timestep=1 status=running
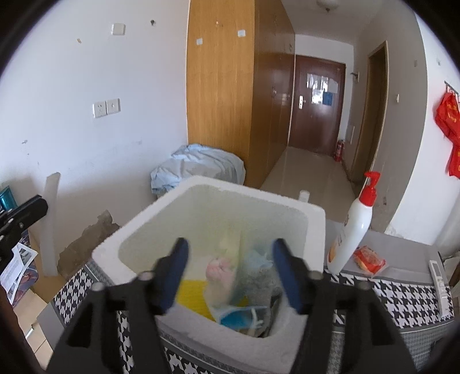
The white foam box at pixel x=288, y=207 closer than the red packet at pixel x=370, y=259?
Yes.
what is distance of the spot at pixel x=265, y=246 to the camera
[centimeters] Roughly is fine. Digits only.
22
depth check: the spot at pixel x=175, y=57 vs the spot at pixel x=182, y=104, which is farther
spot at pixel x=182, y=104
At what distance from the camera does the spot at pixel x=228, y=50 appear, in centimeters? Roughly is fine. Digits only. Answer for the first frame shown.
97
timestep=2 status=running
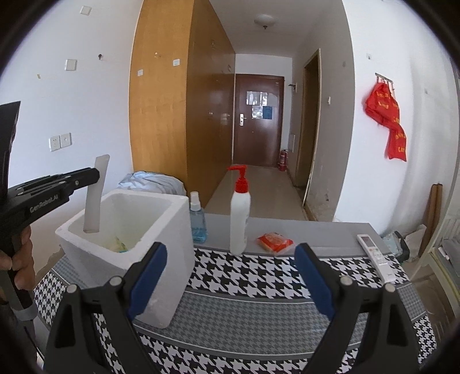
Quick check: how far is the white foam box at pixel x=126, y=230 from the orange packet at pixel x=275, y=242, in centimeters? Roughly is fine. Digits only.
33
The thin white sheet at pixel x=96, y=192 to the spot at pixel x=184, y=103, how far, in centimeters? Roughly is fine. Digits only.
128
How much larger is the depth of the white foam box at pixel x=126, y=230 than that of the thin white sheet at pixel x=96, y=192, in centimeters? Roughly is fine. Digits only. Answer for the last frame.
15
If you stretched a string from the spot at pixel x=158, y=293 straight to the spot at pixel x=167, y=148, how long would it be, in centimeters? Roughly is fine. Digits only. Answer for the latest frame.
138
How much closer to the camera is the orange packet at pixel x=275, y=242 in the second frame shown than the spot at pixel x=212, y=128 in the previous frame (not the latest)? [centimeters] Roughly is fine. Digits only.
98
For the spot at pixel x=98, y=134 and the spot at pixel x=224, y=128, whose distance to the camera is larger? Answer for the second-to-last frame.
spot at pixel x=224, y=128
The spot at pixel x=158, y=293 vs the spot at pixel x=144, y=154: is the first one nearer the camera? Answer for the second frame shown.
Yes.
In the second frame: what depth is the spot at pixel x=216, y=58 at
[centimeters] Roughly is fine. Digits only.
173
